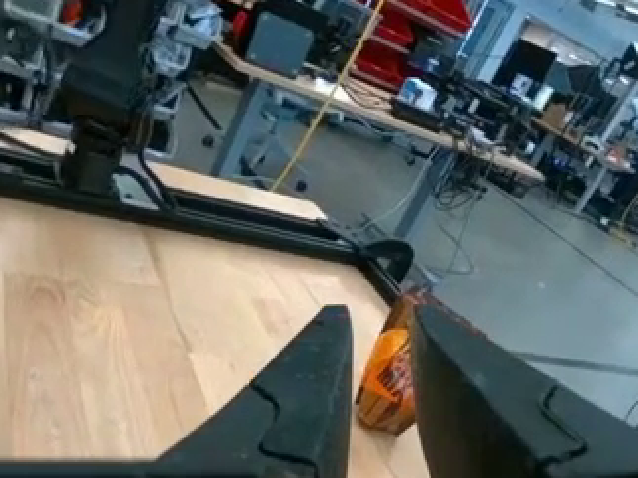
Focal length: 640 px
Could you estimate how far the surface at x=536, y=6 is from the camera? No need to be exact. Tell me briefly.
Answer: From the lens, the surface at x=536, y=6 is about 201 inches away.
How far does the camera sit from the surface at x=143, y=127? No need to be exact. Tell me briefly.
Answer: The surface at x=143, y=127 sits 26 inches from the camera.
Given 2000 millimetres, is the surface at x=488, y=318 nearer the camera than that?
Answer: no
